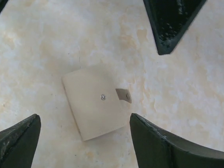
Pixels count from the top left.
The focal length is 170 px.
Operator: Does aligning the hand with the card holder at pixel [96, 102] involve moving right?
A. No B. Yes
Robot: B
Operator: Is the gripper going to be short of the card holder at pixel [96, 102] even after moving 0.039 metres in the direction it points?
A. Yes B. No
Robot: A
